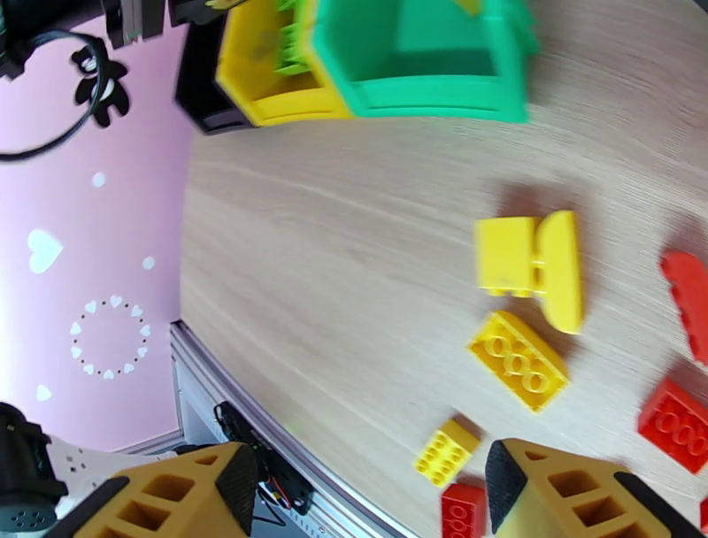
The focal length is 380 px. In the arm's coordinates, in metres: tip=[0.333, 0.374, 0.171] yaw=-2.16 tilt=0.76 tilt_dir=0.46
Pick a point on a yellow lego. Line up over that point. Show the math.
Yellow lego: pixel (532, 371)
Going straight down, the gripper lands at: (528, 339)
Error right in the image ≈ 0.005 m
Error up in the image ≈ -0.018 m
Image right, in the arm's axes = (cos(yaw), sin(yaw)) = (cos(-2.16), sin(-2.16)) = (-0.556, -0.831)
Image up, in the arm's axes = (-sin(yaw), cos(yaw)) = (0.831, -0.556)
Move = error right × image right + error up × image up = 0.005 × (-0.556, -0.831) + (-0.018) × (0.831, -0.556) = (-0.018, 0.006) m
New position = tip + move = (0.333, 0.374) + (-0.018, 0.006) = (0.315, 0.380) m
Distance to move = √((-0.018)² + 0.006²) = 0.019 m
Lined up to begin with (within 0.02 m)? 0.019 < 0.02, so yes
